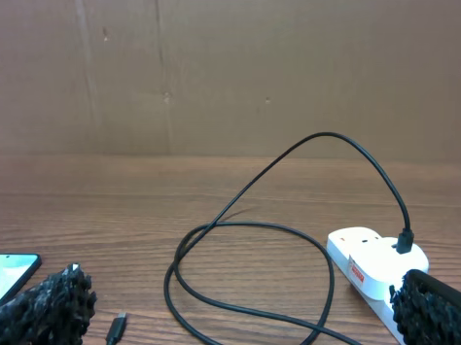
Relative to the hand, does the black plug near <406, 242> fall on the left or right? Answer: right
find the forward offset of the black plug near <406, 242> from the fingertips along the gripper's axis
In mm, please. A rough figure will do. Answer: 162
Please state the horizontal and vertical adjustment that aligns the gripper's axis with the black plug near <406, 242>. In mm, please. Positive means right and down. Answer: [142, 109]
